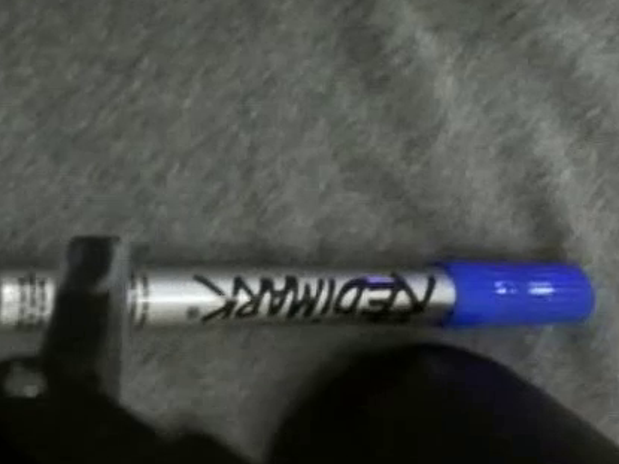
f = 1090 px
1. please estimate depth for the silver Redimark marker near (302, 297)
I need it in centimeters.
26.7
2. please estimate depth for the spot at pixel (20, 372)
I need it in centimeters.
11.5
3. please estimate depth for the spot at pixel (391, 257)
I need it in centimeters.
28.8
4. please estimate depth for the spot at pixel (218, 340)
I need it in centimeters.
27.0
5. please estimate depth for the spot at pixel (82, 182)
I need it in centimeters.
24.2
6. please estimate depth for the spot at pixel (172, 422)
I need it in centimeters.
27.3
